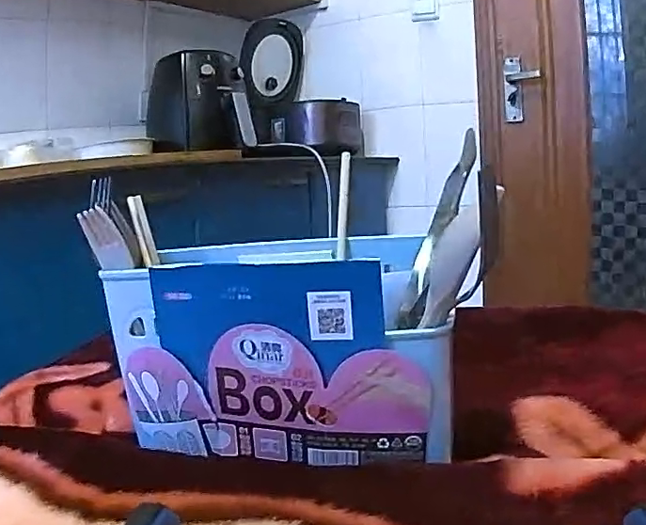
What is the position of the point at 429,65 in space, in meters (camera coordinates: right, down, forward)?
(0.289, -0.574, 1.577)

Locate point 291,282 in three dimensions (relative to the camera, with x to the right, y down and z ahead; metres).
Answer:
(-0.015, 0.009, 0.266)

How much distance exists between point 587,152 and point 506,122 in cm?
23.0

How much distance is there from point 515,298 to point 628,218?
0.381 metres

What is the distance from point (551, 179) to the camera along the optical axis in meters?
1.415

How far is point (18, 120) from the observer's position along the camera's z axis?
1.228 metres

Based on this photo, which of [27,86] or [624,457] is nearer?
[624,457]

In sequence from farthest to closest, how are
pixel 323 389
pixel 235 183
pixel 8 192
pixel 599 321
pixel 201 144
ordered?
pixel 201 144
pixel 235 183
pixel 8 192
pixel 599 321
pixel 323 389

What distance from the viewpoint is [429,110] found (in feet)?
5.255

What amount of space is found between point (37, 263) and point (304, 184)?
69.4 centimetres

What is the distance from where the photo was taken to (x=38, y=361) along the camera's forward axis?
79.1 centimetres

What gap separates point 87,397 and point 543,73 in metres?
1.366

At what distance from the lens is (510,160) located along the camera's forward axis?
57.77 inches

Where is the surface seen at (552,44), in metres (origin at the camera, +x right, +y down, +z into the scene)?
(0.575, -0.591, 1.355)

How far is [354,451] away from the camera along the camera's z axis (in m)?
0.279

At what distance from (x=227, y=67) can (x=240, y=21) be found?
23.09 inches

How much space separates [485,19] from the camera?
1.440 meters

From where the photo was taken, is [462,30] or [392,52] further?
[392,52]

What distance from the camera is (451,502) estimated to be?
0.231 m

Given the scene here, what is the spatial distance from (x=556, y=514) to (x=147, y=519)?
0.182 meters

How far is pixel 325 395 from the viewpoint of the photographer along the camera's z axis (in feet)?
0.896

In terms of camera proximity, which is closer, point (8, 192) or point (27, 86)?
point (8, 192)

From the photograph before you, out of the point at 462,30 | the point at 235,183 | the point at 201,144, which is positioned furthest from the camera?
the point at 462,30
